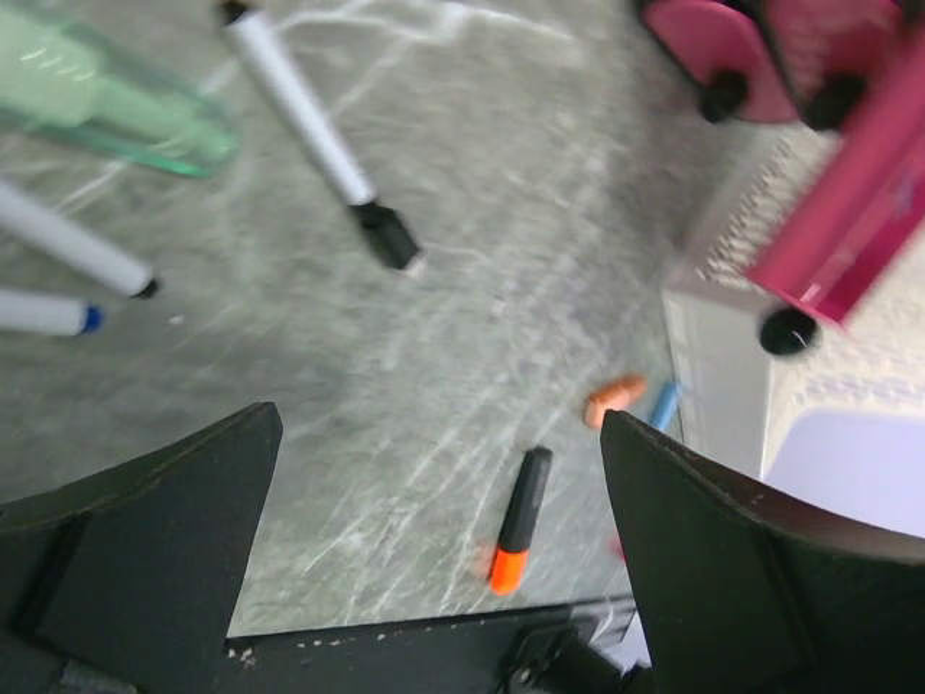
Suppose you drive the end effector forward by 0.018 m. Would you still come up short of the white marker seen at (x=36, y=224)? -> Yep.
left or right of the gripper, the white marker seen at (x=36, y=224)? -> Left.
